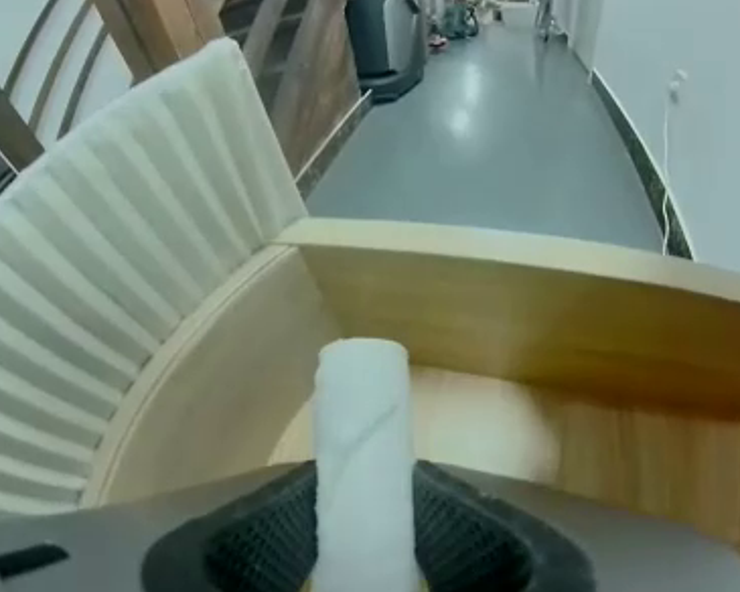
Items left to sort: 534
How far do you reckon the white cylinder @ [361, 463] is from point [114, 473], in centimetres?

The real-world distance between the white cylinder @ [361, 463] and point [114, 473] is approximately 8.8 centimeters.

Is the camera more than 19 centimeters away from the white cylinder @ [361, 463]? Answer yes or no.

no

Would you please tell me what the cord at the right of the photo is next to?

The cord hangs next to the pale wall on the right.

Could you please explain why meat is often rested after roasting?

Resting lets the juices settle, so less is lost when the meat is carved.

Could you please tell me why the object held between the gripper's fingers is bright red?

It's actually white, not red.

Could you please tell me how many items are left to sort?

534 items

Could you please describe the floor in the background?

It is a smooth, shiny grey-blue floor running alongside a pale wall.

